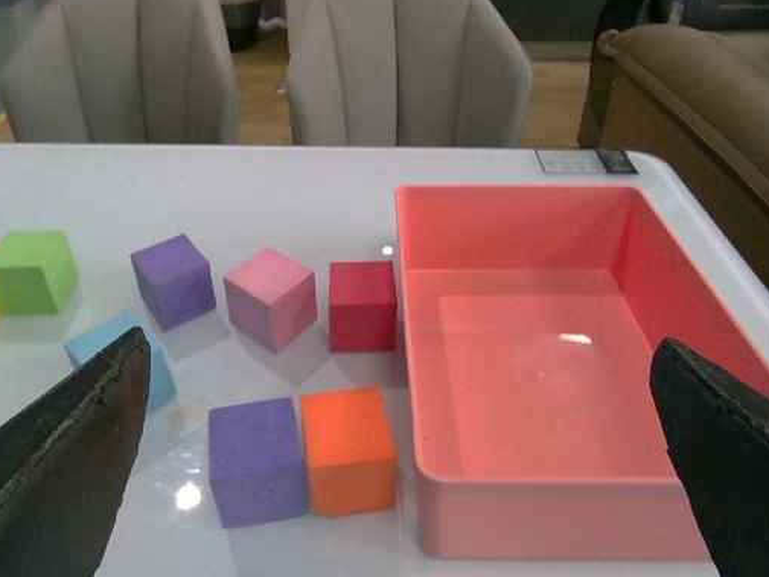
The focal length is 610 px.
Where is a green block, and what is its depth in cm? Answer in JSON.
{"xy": [31, 273], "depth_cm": 57.8}
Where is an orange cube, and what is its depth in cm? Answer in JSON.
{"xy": [352, 455], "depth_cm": 40.3}
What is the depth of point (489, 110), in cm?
106.0
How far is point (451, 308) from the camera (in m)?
0.61
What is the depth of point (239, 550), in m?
0.41
